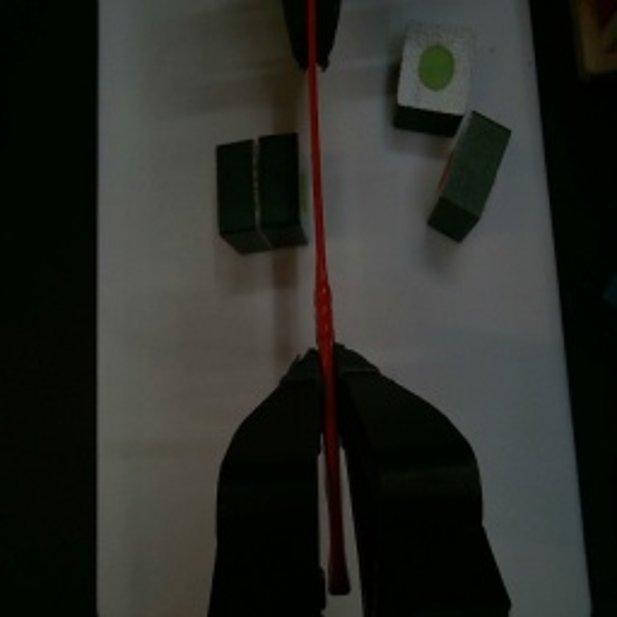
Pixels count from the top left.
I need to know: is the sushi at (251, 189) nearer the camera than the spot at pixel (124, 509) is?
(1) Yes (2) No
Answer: (1) Yes
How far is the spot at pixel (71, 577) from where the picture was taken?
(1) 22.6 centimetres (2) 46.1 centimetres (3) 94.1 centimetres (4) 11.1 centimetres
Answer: (1) 22.6 centimetres
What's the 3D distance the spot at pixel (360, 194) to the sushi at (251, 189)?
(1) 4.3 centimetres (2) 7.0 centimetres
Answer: (2) 7.0 centimetres
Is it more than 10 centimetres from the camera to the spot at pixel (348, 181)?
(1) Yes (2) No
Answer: (1) Yes
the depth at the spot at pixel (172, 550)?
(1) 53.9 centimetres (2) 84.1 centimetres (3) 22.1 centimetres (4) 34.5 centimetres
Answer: (3) 22.1 centimetres
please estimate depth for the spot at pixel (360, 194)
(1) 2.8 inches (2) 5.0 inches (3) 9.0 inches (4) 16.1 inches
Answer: (3) 9.0 inches
